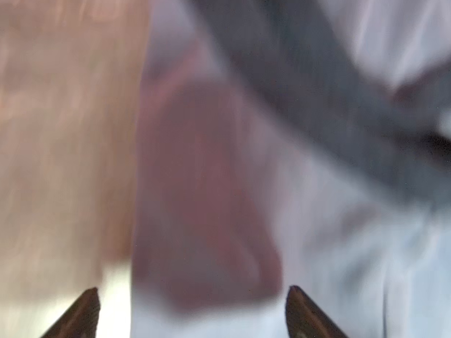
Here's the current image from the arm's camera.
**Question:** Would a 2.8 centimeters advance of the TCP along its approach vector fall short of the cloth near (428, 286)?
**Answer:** No

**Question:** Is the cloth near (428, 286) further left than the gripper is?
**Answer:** No

